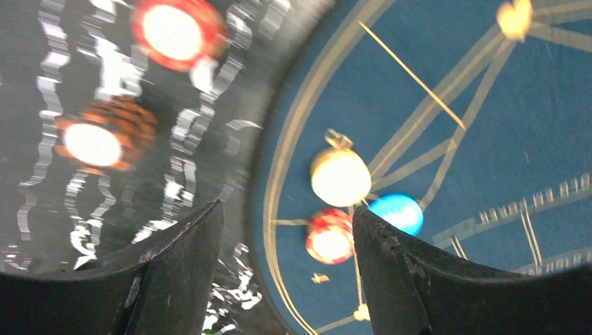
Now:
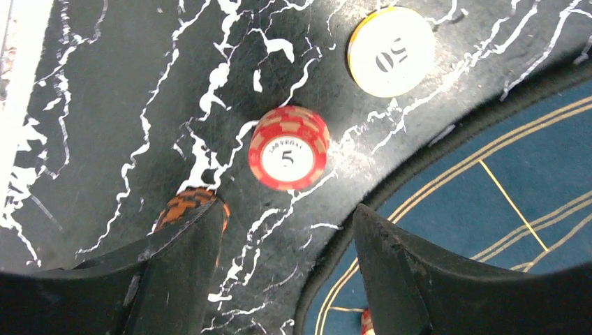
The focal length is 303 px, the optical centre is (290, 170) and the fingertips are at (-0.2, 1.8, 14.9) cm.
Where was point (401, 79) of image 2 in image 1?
out of view
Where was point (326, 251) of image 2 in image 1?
[256, 157]
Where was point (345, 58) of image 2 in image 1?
out of view
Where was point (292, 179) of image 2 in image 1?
[187, 56]
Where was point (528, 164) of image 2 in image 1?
[407, 23]
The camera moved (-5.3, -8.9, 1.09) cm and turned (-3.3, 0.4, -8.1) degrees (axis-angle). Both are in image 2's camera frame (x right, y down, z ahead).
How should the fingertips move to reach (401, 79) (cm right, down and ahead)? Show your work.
In image 1: out of view, so can't triangulate
Estimated depth ≈ 14.8 cm
Right of the camera = (x − centre x) × depth ÷ focal length = (401 − 290) × 14.8 ÷ 303 = 5.4 cm
Down from the camera = (y − centre y) × depth ÷ focal length = (79 − 170) × 14.8 ÷ 303 = -4.4 cm
From the fingertips = (right, down, depth) − fingertips = (5.4, -4.4, 14.8) − (-0.2, 1.8, 14.9) = (5.6, -6.2, -0.1) cm
Between the fingers? no
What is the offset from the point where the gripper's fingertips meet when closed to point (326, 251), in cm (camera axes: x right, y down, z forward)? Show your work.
In image 1: (256, 157)
Lens distortion: small
Corrected for the turn = (256, 157) rotated by (3.3, -0.4, 8.1) degrees = (257, 135)
Parallax in y = 135 − 251 = -116 px
Pixels from centre = 135 − 170 = -35 px
Depth = (focal length × move down − pixels from centre × move ahead) ÷ parallax = (303 × (-8.9) − (-35) × 1.09) ÷ (-116) = (-2696.7 − (-38.15)) ÷ (-116) = -2658.55 ÷ (-116) = 22.9 cm
Right of the camera = (x − centre x) × depth ÷ focal length = (326 − 290) × 22.9 ÷ 303 = 2.7 cm
Down from the camera = (y − centre y) × depth ÷ focal length = (251 − 170) × 22.9 ÷ 303 = 6.1 cm
From the fingertips = (right, down, depth) − fingertips = (2.7, 6.1, 22.9) − (-0.2, 1.8, 14.9) = (2.9, 4.3, 8.0) cm
Between the fingers? no
